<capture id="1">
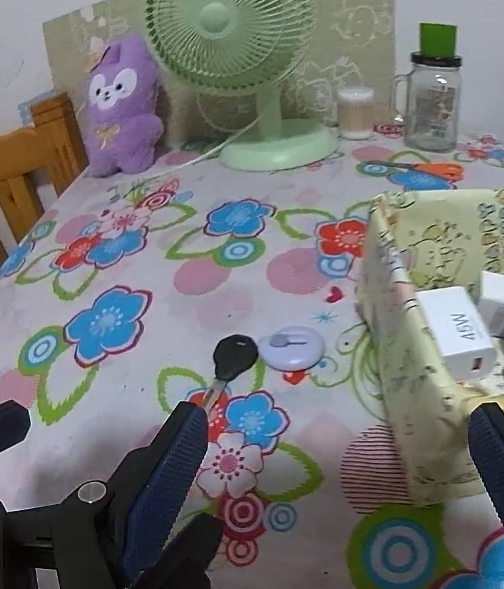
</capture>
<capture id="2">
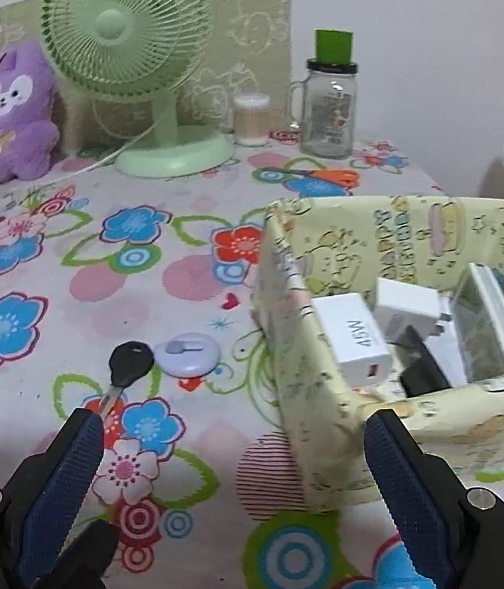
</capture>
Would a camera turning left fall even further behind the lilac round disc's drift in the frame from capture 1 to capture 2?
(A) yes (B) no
B
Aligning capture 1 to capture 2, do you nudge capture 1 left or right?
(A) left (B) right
A
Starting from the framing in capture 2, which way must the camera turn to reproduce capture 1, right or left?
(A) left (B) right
A
